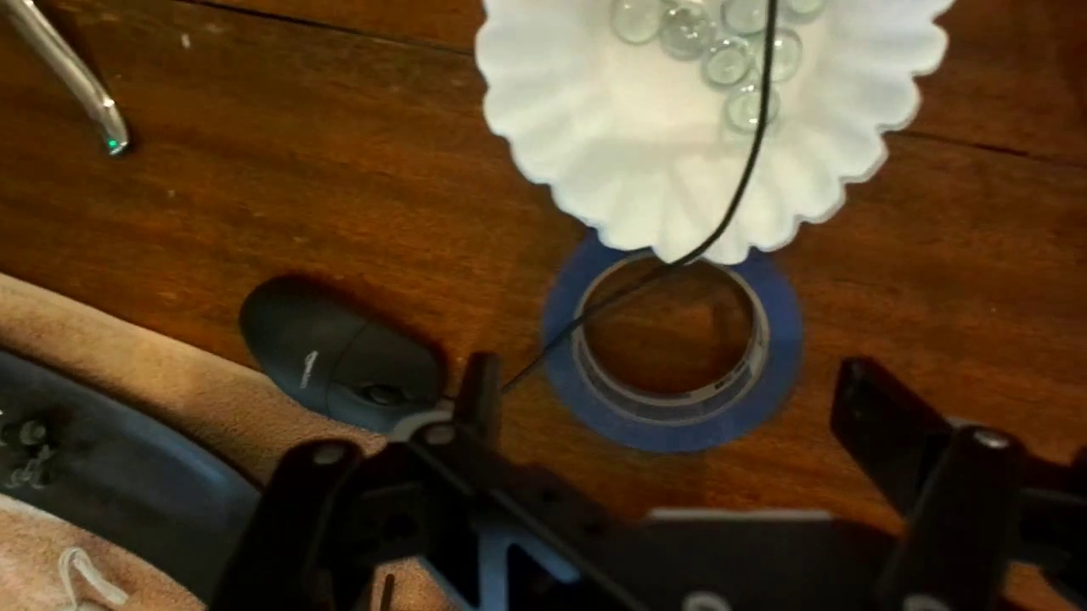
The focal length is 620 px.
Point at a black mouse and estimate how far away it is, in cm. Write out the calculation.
Location: (360, 374)
Edge pixels: (244, 302), (421, 411)
Size in the image = sqrt((421 - 244)**2 + (411 - 302)**2) = 208 px
Real size ~ 10.0 cm
Distance from the camera = focal length * real size / size in the image = 620 * 10.0 / 208 = 29.8 cm
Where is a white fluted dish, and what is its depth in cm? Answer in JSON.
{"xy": [601, 109], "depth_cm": 24.9}
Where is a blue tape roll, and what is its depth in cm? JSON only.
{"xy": [692, 421], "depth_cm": 27.4}
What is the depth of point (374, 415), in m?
0.30
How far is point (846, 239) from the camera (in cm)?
26.3
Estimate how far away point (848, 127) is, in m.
0.21
